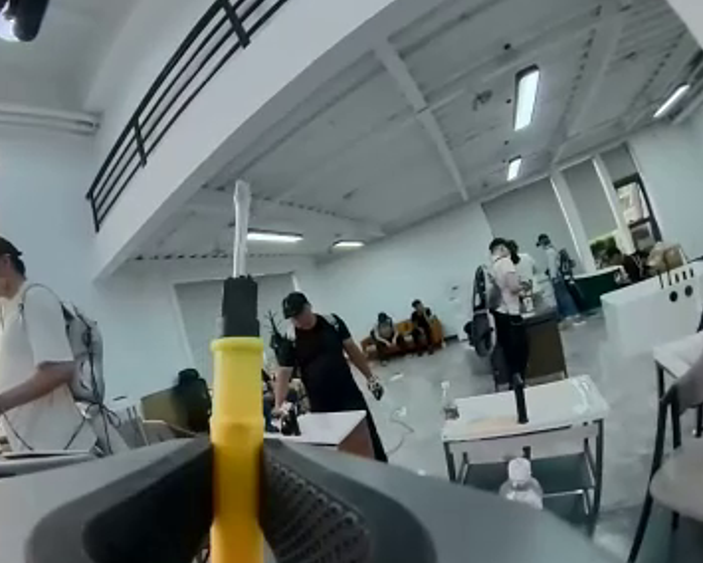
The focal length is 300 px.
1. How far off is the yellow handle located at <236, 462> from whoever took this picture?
3.2 inches
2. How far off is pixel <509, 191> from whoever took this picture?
204.3 inches
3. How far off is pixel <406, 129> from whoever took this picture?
120.0 inches
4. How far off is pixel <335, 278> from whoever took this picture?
253.0 inches
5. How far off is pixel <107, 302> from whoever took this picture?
120.6 inches
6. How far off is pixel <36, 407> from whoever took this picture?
24.7 inches
